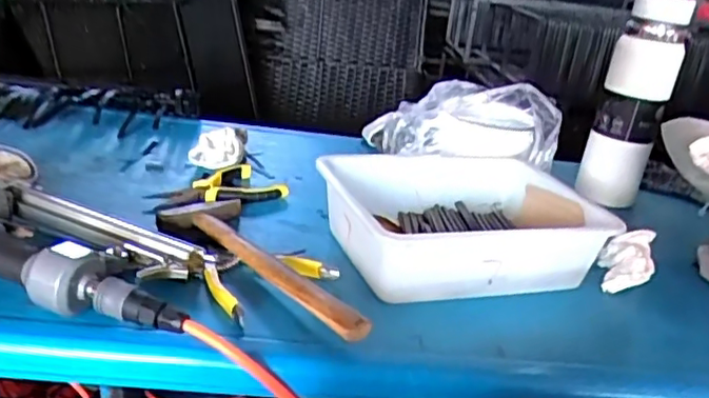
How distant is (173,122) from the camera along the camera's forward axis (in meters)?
0.969

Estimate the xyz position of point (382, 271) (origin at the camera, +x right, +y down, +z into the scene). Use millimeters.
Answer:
(25, 63, 562)

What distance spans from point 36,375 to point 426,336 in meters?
0.310

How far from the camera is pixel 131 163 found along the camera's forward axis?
31.63 inches

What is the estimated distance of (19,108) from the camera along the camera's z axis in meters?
0.900

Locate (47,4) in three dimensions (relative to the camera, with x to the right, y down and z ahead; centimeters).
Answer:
(-83.2, -52.7, 175.1)

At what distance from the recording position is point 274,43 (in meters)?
1.909

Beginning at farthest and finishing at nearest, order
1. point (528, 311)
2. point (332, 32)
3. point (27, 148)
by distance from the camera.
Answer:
point (332, 32) > point (27, 148) > point (528, 311)

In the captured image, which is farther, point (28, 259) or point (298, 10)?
point (298, 10)

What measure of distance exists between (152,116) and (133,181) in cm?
21.9

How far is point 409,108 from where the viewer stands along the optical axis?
3.006ft

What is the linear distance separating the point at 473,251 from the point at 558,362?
0.119m

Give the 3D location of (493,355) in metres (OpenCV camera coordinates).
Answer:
(0.115, 0.129, 0.530)

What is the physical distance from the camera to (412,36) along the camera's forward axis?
2.321 meters

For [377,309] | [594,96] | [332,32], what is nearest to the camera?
[377,309]

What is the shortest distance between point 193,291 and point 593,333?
370mm

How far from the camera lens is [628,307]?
646 millimetres

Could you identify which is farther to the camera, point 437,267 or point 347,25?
point 347,25

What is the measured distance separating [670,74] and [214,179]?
0.594m

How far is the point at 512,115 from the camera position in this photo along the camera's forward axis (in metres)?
0.908

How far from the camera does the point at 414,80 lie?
7.839 ft

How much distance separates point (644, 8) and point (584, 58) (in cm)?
95.3
